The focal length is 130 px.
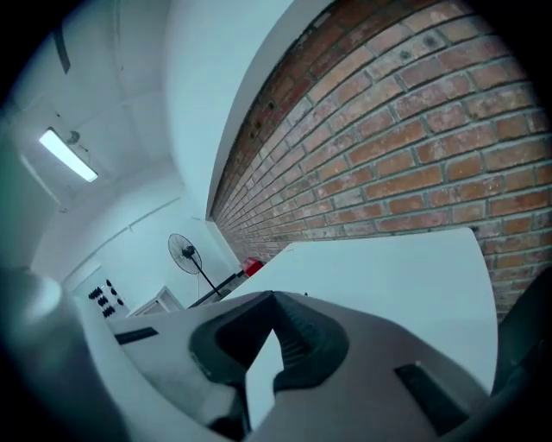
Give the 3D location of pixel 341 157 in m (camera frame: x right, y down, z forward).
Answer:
(0.204, -0.208, 0.355)

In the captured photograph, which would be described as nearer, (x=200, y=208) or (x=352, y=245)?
(x=352, y=245)

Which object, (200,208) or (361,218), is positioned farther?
(200,208)

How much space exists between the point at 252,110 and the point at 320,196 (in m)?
0.501

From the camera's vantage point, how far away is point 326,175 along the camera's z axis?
1.398 ft

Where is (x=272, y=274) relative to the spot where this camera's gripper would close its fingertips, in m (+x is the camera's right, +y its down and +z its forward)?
(-0.011, 0.169, 0.445)

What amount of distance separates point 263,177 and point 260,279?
0.519 metres

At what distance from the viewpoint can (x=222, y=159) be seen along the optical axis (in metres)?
0.735

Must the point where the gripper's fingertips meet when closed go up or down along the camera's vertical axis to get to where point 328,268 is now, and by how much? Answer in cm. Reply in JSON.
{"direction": "down", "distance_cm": 9.1}

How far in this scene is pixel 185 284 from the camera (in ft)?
6.723

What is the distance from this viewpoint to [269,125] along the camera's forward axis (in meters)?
0.476

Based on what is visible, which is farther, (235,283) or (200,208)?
(235,283)

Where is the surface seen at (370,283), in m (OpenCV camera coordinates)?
(0.223, 0.140, 0.254)

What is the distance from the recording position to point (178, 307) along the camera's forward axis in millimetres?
1863

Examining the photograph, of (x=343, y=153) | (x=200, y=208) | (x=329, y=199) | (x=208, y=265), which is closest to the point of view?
(x=343, y=153)

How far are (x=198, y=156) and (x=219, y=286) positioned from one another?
2.309 meters

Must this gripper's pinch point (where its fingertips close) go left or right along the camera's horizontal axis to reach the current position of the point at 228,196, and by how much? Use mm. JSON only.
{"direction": "left", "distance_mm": 446}

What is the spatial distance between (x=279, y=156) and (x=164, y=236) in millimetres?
2558

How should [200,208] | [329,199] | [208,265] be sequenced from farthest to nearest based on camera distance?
1. [208,265]
2. [200,208]
3. [329,199]

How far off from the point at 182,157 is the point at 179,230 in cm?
138.6

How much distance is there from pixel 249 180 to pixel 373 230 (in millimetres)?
715

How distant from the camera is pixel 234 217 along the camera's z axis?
4.438ft

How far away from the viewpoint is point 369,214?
14.81 inches

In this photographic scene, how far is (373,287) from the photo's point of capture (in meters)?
0.238

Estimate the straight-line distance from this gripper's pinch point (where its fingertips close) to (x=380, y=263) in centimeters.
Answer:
34.0

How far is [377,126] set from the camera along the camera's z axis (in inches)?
9.36

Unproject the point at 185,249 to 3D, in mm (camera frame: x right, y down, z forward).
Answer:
(-1418, 396, 1772)
